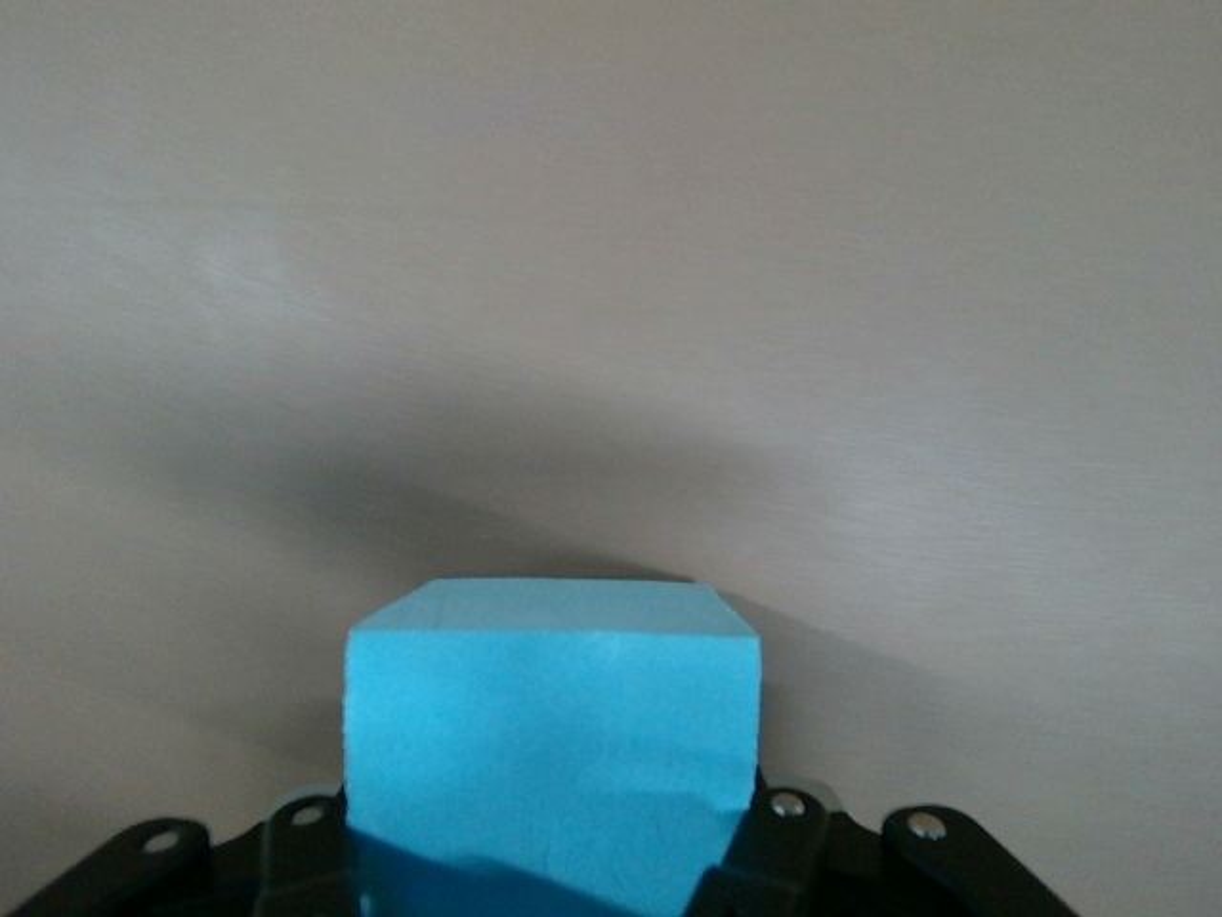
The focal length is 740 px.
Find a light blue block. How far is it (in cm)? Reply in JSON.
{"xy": [554, 734], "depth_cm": 10.8}
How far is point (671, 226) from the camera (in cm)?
17.7
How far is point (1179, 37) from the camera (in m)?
0.168
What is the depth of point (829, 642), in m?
0.169
